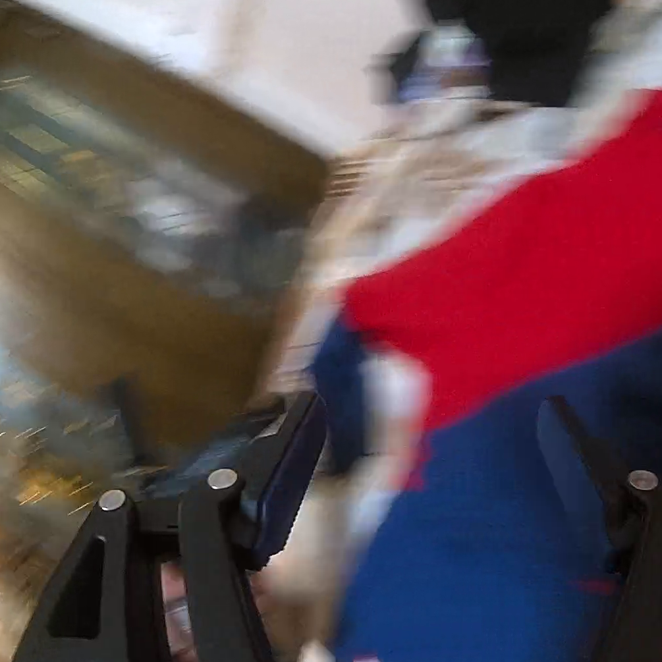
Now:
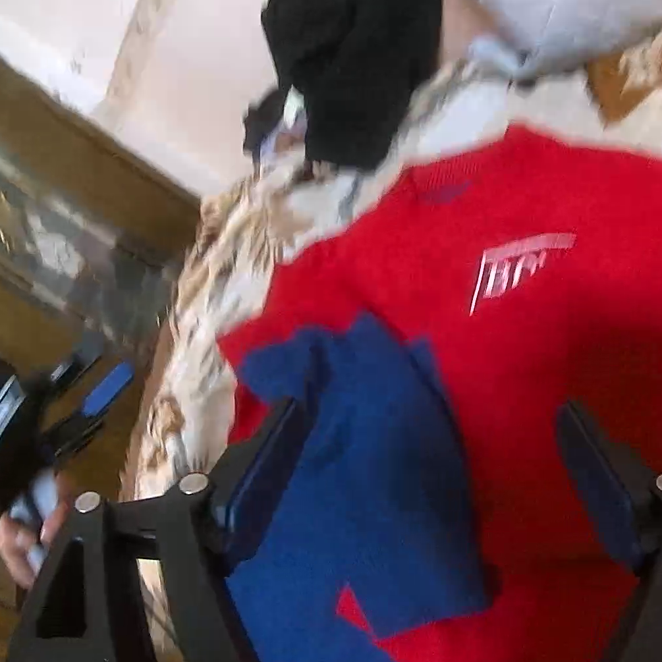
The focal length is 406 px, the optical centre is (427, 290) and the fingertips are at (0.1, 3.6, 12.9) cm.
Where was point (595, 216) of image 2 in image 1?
out of view
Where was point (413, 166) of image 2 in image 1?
[652, 92]
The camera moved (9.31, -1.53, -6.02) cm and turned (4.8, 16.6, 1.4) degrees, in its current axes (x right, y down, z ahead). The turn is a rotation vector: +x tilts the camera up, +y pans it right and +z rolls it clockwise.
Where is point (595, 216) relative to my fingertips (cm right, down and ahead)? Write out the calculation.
Same point in image 1: out of view, so can't triangulate
Depth by eye ≈ 19.8 cm
Right of the camera ≈ 8.8 cm
Down from the camera ≈ -3.9 cm
From the fingertips = (right, down, depth) − fingertips = (8.8, -3.9, 19.8) − (0.1, 3.6, 12.9) = (8.7, -7.5, 6.9) cm
Between the fingers? no
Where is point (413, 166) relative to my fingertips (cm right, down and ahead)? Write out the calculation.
Same point in image 1: (652, 92)
Lens distortion: too large to triangulate
Depth by eye ≈ 34.1 cm
Right of the camera ≈ -1.2 cm
Down from the camera ≈ -10.7 cm
From the fingertips = (right, down, depth) − fingertips = (-1.2, -10.7, 34.1) − (0.1, 3.6, 12.9) = (-1.3, -14.3, 21.2) cm
Between the fingers? no
